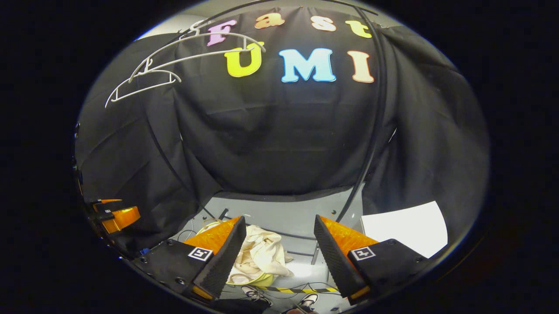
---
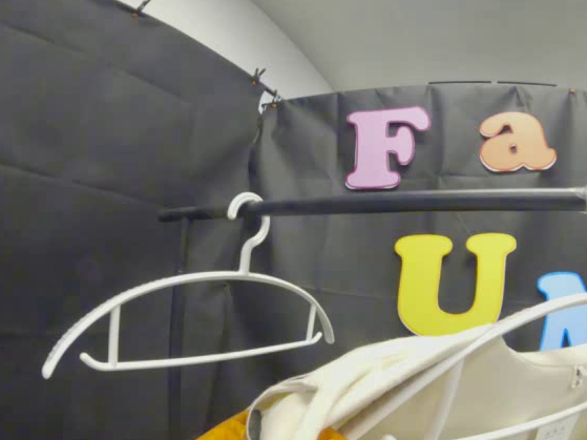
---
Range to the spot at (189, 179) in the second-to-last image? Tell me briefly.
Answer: Somewhere near 96.9 cm.
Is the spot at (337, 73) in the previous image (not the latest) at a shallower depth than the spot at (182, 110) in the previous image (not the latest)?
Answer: yes
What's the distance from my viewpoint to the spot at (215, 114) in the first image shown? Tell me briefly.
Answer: 83.4 cm or so.
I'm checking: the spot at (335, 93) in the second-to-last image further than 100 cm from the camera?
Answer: no
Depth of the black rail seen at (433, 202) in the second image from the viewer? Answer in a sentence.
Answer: It's about 27.1 cm away.
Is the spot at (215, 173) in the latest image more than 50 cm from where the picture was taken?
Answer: yes
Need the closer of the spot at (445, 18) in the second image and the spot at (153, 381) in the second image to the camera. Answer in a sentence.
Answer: The spot at (153, 381) in the second image is closer to the camera.
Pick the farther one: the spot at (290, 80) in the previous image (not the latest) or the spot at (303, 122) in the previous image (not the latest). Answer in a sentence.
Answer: The spot at (303, 122) in the previous image (not the latest) is farther.
